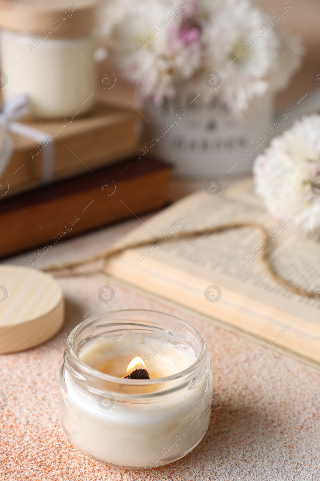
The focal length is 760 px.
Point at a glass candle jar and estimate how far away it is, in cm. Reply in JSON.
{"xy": [129, 400], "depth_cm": 31.9}
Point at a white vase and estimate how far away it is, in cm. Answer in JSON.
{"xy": [205, 135], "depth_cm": 60.4}
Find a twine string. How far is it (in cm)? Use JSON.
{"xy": [182, 235], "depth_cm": 49.9}
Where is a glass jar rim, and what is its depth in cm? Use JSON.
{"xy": [102, 376], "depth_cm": 32.1}
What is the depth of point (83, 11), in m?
0.520
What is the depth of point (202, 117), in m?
0.596
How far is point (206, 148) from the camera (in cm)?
61.1
